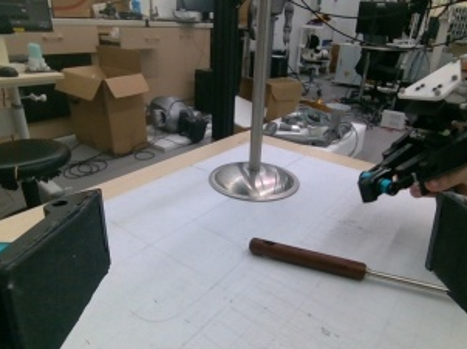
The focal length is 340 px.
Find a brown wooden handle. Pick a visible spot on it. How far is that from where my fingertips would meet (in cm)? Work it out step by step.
Where the fingertips would meet: pixel (262, 207), depth ≈ 11.4 cm
Brown wooden handle: pixel (340, 266), depth ≈ 35.5 cm
Forward = object depth − fingertip depth = 35.5 − 11.4 = 24.1 cm
Right of the fingertips ≈ 10.4 cm
Down from the fingertips ≈ 7.8 cm
Straight-line distance = √(forward² + right² + down²) = √(24.1² + 10.4² + 7.8²) = 27.4 cm
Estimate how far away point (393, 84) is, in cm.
355.4
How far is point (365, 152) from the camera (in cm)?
268.3
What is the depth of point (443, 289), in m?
0.34
